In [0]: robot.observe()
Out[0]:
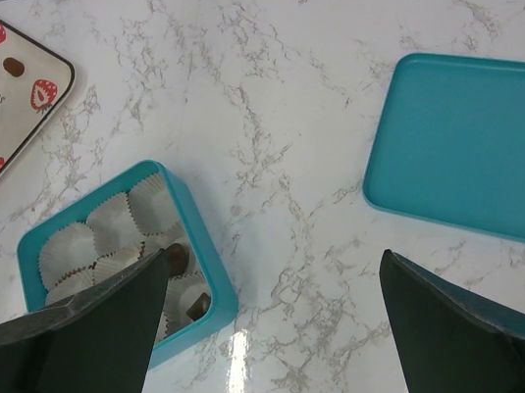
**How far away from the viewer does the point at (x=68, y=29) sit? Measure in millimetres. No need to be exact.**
624 millimeters.

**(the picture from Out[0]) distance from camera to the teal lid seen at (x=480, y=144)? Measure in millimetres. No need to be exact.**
369 millimeters.

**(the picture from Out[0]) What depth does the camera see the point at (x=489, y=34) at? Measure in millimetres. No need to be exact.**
411 millimeters.

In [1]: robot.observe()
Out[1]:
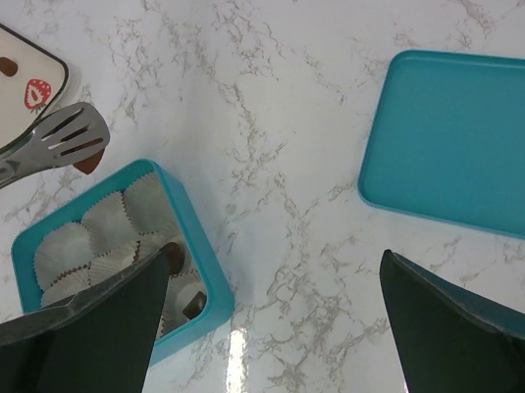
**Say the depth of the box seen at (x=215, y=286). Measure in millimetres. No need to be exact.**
347 millimeters.

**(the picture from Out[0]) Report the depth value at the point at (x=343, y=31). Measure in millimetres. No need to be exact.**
468 millimeters.

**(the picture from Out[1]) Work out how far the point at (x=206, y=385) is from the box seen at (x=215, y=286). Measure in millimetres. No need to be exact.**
101 millimeters.

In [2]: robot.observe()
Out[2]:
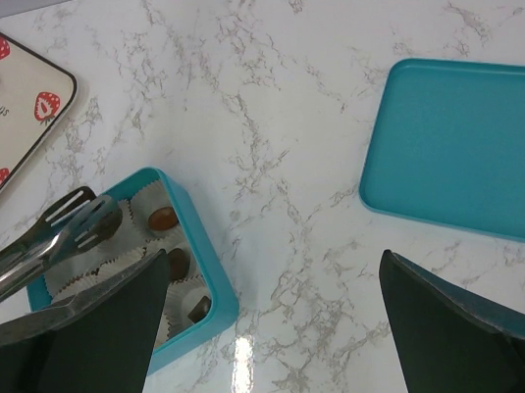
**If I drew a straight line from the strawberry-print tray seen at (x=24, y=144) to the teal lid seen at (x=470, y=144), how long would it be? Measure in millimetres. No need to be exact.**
592 millimeters.

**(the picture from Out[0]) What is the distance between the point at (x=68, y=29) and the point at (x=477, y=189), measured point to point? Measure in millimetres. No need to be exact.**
634 millimeters.

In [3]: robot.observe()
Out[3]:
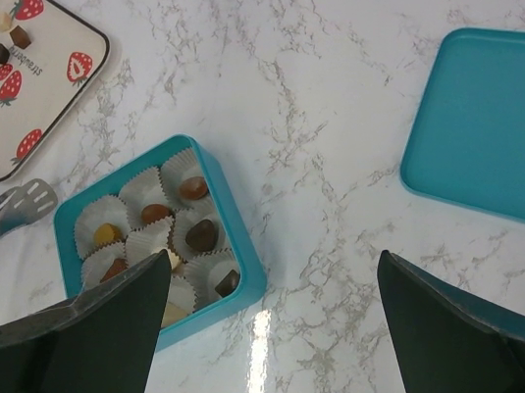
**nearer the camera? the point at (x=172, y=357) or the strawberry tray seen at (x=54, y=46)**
The point at (x=172, y=357).

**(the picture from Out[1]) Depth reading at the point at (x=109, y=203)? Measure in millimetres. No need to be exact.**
432 millimeters.

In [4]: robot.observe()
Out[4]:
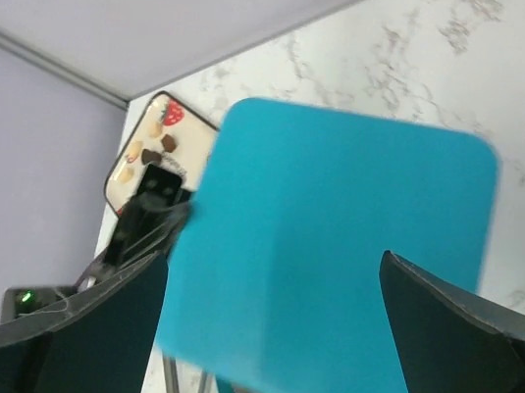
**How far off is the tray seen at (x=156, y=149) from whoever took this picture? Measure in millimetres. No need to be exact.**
784 millimeters.

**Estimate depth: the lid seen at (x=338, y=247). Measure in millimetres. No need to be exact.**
219 millimeters.

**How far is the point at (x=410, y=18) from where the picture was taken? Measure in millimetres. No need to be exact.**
493 millimeters.

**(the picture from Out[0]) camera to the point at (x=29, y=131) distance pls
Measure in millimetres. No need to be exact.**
558 millimeters.

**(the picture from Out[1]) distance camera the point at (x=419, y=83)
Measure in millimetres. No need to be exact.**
410 millimeters.

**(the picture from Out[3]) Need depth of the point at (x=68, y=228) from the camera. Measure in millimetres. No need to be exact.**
442 millimeters.

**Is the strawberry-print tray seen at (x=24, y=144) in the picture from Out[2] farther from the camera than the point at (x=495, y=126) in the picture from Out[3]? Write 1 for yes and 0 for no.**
1

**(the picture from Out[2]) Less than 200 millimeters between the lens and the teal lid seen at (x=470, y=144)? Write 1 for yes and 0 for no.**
0

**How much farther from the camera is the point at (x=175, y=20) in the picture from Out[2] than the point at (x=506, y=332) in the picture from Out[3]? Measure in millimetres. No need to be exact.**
515 millimeters.

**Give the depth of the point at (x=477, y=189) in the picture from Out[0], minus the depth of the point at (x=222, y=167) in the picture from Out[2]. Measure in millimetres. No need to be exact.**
-105 millimeters.

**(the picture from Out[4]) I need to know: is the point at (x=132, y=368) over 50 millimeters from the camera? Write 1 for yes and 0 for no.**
1

